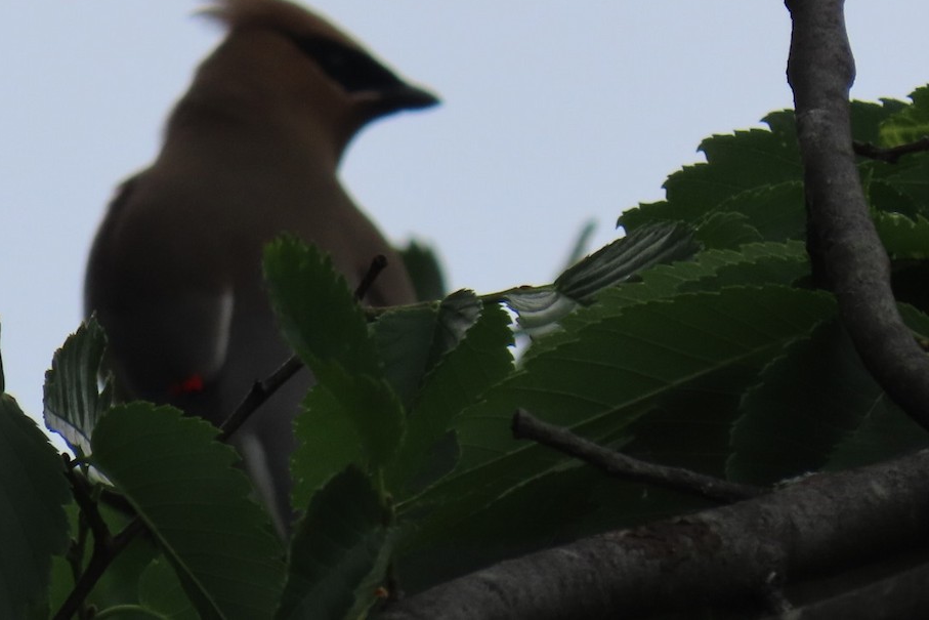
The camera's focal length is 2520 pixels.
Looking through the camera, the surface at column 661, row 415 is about 50.0 cm away.
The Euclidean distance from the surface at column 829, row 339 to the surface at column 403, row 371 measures 8.4 cm.
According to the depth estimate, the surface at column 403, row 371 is 50.7 cm from the camera.
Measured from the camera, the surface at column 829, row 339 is 49.6 cm away.
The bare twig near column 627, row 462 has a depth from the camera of 46.6 cm.
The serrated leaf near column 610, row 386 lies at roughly 49.6 cm from the camera.
